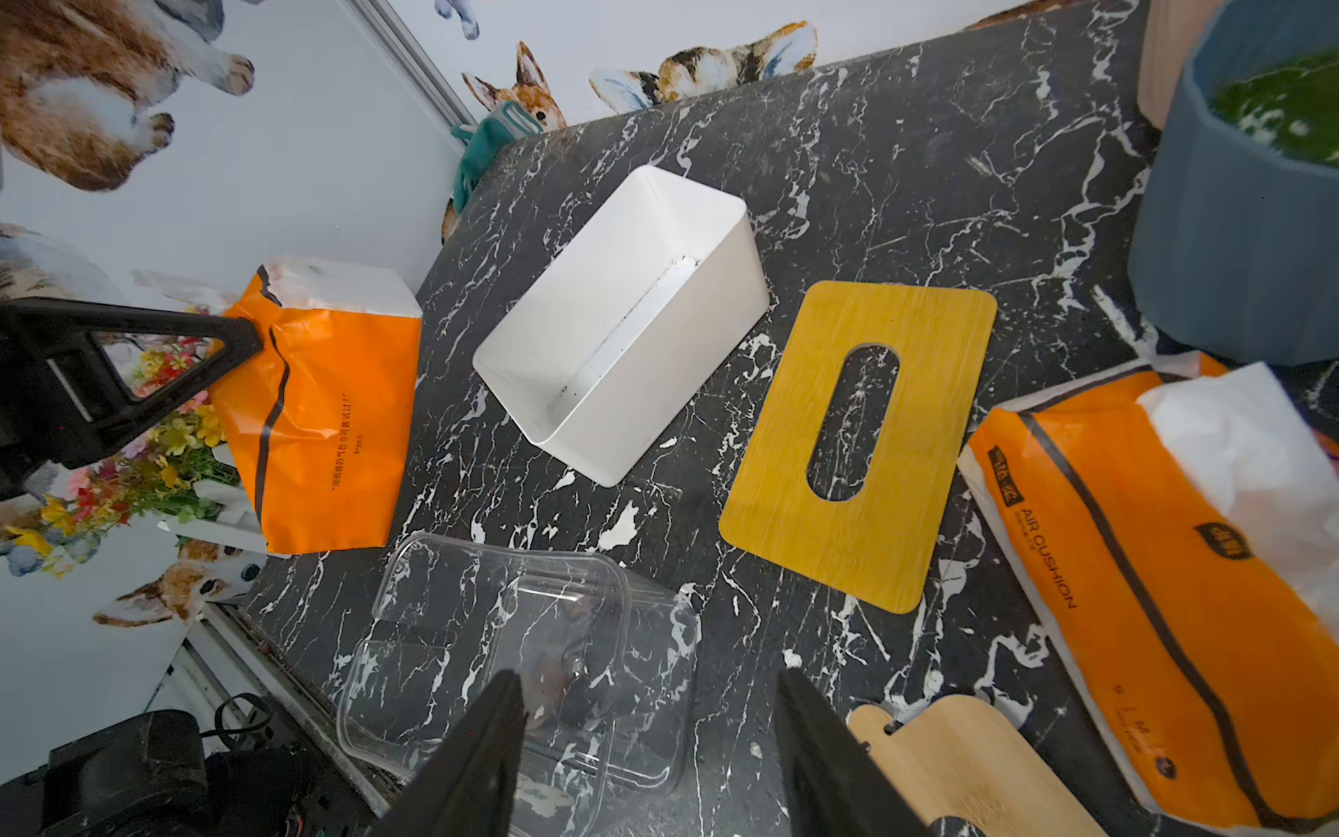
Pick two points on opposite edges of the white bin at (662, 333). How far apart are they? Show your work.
True size ≈ 16.0 cm
Edge pixels: (559, 254), (705, 380)
Size in pixels = √((705 − 559)² + (380 − 254)²) = 193 px
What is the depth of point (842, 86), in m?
0.47
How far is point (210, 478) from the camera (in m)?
0.48
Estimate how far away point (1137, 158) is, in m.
0.31
